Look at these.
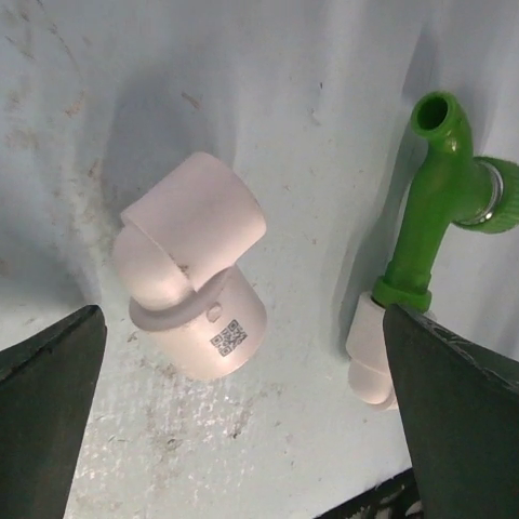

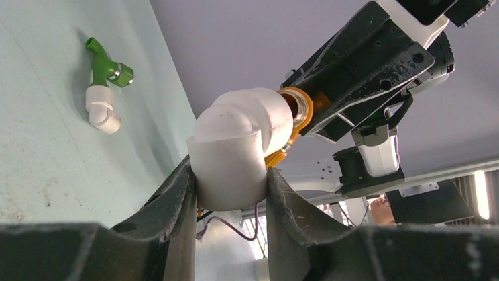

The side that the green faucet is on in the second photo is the left.
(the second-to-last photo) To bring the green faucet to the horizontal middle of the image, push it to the left.
